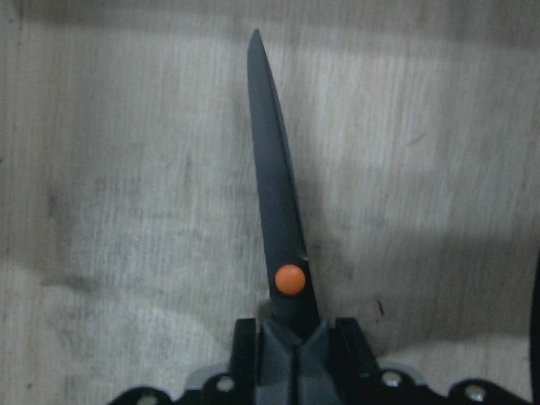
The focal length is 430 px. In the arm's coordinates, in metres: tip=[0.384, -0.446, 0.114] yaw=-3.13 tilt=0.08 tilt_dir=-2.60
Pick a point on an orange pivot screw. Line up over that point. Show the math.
Orange pivot screw: at (290, 277)
Spot straight below the gripper: (296, 339)
Error right in the image ≈ -0.004 m
Error up in the image ≈ 0.028 m
Image right, in the arm's axes = (cos(yaw), sin(yaw)) = (cos(-3.13), sin(-3.13)) = (-1.000, -0.012)
Image up, in the arm's axes = (-sin(yaw), cos(yaw)) = (0.012, -1.000)
Move = error right × image right + error up × image up = -0.004 × (-1.000, -0.012) + 0.028 × (0.012, -1.000) = (0.004, -0.028) m
Goal = tip + move = (0.384, -0.446) + (0.004, -0.028) = (0.388, -0.474) m
Length of the move = √(0.004² + (-0.028)²) = 0.028 m
Lined up before moving (within 0.02 m)? 0.028 ≥ 0.02, so no
